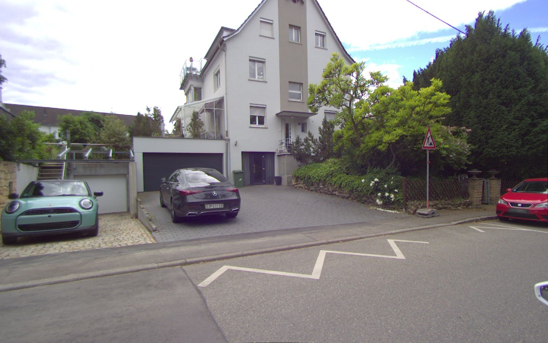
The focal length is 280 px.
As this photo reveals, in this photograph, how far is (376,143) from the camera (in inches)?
403

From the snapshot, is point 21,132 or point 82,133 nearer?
point 21,132

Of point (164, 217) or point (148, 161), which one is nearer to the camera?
point (164, 217)

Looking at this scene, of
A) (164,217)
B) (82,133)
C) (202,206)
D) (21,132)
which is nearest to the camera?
(202,206)

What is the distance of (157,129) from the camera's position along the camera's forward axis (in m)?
16.2

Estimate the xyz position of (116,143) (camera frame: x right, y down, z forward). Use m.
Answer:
(-9.26, -1.68, 16.27)

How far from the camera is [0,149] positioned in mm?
9013

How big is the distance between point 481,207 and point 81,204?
1352 cm

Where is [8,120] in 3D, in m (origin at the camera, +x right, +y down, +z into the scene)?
(-8.85, -1.70, 9.31)

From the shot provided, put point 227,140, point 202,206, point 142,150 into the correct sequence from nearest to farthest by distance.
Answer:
point 202,206, point 142,150, point 227,140

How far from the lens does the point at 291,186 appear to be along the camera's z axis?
16.0 meters

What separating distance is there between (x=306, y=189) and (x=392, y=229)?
7726mm

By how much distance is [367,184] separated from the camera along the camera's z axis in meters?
11.6

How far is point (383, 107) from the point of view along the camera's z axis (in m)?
11.1

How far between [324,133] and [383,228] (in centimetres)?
1035

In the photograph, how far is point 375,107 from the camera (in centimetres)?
1001

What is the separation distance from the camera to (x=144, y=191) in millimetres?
13798

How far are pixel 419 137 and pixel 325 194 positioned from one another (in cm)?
463

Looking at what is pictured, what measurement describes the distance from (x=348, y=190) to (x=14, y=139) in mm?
12419

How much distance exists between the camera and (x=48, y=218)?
19.2 ft

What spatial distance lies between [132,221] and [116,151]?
9260 millimetres

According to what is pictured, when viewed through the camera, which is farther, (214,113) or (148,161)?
(214,113)

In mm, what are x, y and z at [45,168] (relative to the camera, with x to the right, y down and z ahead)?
(-11848, -257, 14441)
